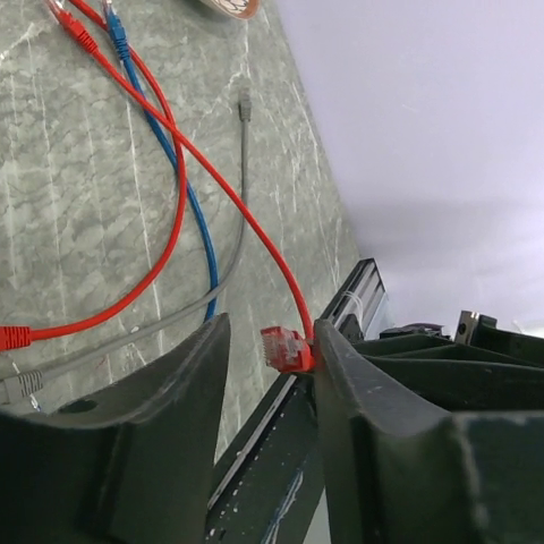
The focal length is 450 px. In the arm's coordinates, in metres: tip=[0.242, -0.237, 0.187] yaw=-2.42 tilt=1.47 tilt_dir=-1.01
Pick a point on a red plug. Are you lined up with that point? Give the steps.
Red plug: pixel (287, 351)
Spot straight below the gripper: (7, 385)
Gap right in the picture: about 0.012 m
Gap up in the picture: about -0.004 m
Picture right, in the arm's axes = (cos(yaw), sin(yaw)) = (cos(-2.42), sin(-2.42)) = (-0.751, -0.661)
Picture up, in the arm's axes = (-sin(yaw), cos(yaw)) = (0.661, -0.751)
Move = gap right * picture right + gap up * picture up = 0.012 * (-0.751, -0.661) + (-0.004) * (0.661, -0.751) = (-0.012, -0.005) m
New position = tip + move = (0.242, -0.237) + (-0.012, -0.005) = (0.230, -0.242) m
Length of the move = sqrt((-0.012)^2 + (-0.005)^2) = 0.013 m
Lined up (within 0.02 m)? 0.013 < 0.02, so yes
